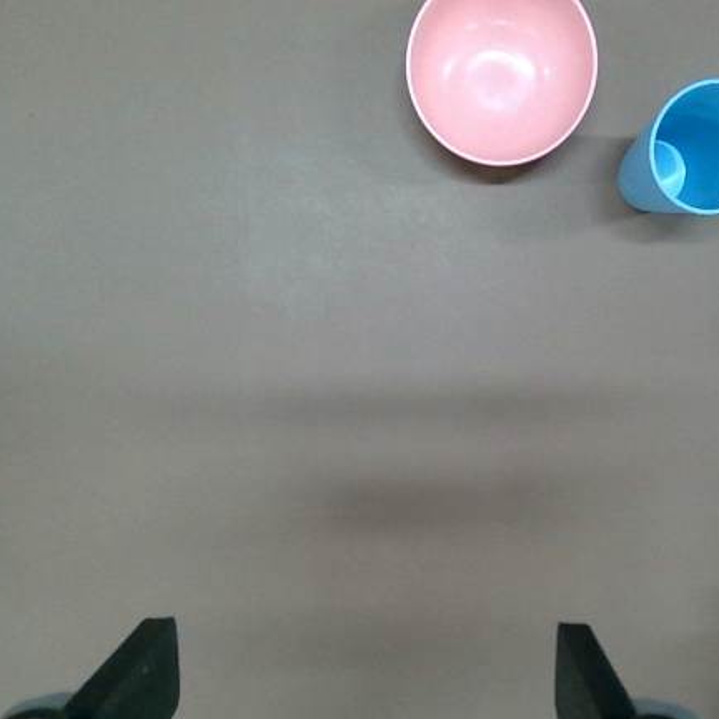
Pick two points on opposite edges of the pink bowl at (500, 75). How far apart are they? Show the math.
Physical size ≈ 13.4 cm
Edges: (408, 83), (595, 83)
Apparent size = 595 - 408 = 187 px
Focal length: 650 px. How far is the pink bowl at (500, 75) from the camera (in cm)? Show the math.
Distance from the camera = focal length × physical size / apparent size = 650 × 13.4 / 187 = 46.6 cm
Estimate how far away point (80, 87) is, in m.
0.498
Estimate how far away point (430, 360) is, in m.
0.541
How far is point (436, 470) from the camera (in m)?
0.557
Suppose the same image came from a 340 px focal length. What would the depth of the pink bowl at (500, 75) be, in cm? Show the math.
Distance from the camera = focal length × physical size / apparent size = 340 × 13.4 / 187 = 24.4 cm
